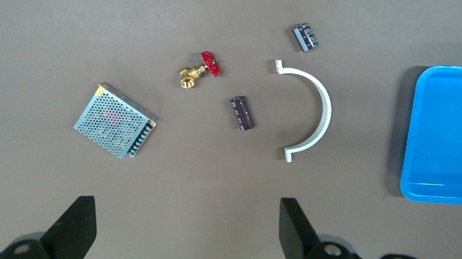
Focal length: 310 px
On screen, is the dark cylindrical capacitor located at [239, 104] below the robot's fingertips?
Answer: No.
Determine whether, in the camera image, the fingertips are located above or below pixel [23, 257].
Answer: Above.
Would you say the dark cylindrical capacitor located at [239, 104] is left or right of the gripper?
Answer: Right.
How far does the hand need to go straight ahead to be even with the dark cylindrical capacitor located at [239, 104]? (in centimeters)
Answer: 42.7 cm.
